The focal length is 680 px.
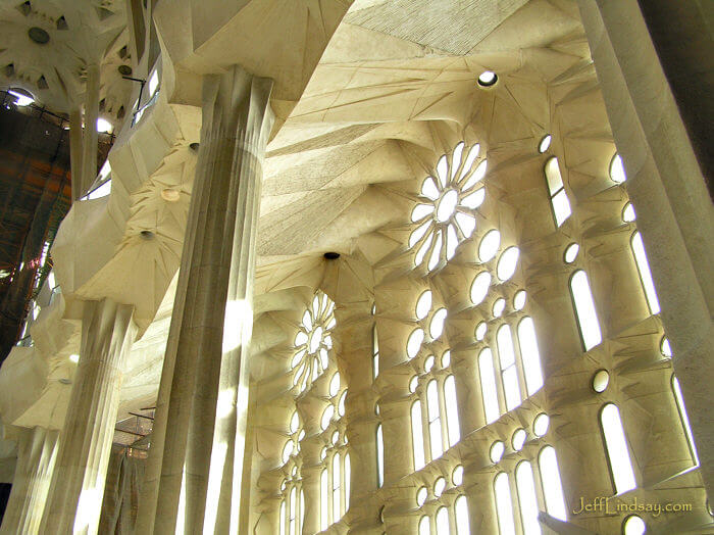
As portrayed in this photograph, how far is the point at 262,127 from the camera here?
8.32 meters

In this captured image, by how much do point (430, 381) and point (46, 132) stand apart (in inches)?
754

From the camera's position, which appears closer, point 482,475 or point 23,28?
point 482,475

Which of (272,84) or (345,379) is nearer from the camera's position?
(272,84)

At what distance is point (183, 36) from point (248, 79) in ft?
3.02

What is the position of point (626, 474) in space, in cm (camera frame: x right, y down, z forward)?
(354, 271, 893)

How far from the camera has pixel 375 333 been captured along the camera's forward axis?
16859 millimetres

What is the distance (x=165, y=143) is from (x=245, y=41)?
7.36ft

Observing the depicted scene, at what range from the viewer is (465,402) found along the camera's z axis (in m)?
12.2

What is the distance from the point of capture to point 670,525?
761 centimetres

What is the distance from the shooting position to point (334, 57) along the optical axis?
10.1 m

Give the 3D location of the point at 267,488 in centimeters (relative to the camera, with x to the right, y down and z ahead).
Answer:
(-249, 616, 1898)

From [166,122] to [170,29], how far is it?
4.47 ft

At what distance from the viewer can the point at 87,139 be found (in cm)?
1495

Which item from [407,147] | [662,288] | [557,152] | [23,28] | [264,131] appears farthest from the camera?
[23,28]

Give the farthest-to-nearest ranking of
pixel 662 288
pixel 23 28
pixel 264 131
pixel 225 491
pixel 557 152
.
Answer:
1. pixel 23 28
2. pixel 557 152
3. pixel 264 131
4. pixel 225 491
5. pixel 662 288

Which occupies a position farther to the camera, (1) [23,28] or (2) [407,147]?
(1) [23,28]

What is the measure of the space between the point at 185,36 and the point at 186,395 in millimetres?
4429

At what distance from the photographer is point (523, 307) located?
37.7 feet

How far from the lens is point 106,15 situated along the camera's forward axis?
1919 cm

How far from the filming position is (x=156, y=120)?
959cm

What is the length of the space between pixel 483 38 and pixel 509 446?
661 centimetres

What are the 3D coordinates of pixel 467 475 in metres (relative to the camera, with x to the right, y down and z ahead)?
(1.87, 3.50, 11.46)
